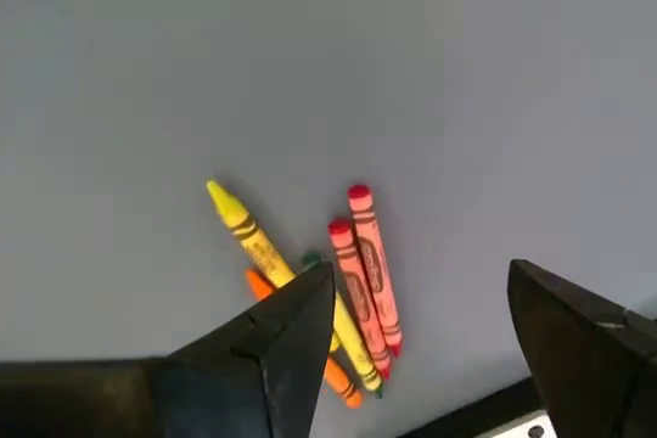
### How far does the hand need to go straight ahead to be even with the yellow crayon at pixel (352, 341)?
Around 0.044 m

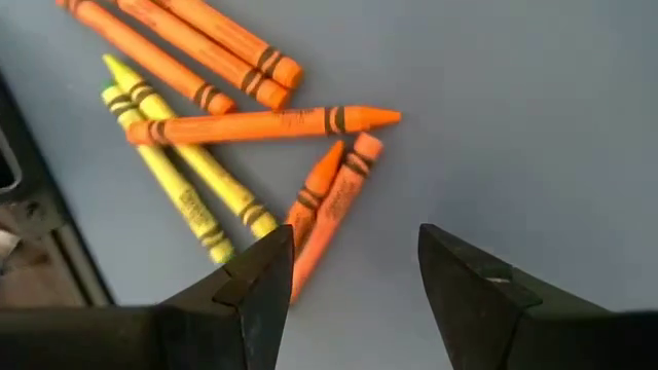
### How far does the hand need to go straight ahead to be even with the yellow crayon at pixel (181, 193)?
Around 0.021 m

